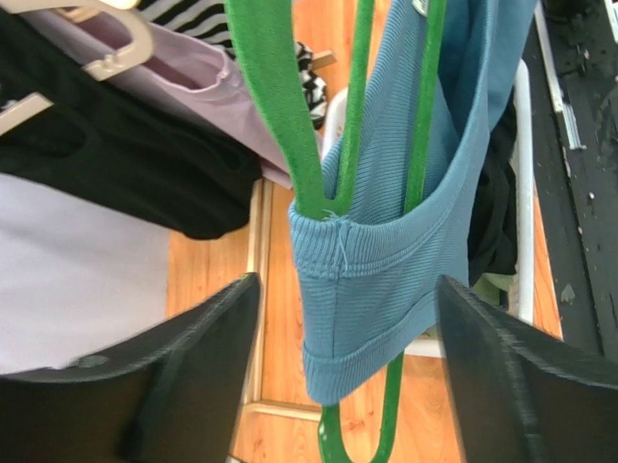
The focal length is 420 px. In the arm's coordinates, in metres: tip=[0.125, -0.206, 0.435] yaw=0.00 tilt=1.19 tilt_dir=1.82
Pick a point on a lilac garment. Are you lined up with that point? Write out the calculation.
Lilac garment: pixel (188, 82)
Spot straight below the gripper: (531, 327)
Offset right in the image: about -0.249 m
Offset up in the image: about 0.227 m
Image right, in the arm's axes = (cos(yaw), sin(yaw)) = (cos(0.00), sin(0.00)) = (1.000, 0.000)
Image up, in the arm's axes = (-sin(yaw), cos(yaw)) = (0.000, 1.000)
Move = offset right * image right + offset up * image up = -0.249 * (1.000, 0.000) + 0.227 * (0.000, 1.000) = (-0.249, 0.227) m
Target = tip + move = (0.125, -0.206) + (-0.249, 0.227) = (-0.124, 0.021) m
Distance to move = sqrt((-0.249)^2 + 0.227^2) = 0.337 m
Lined up (within 0.02 m)? 0.337 >= 0.02, so no
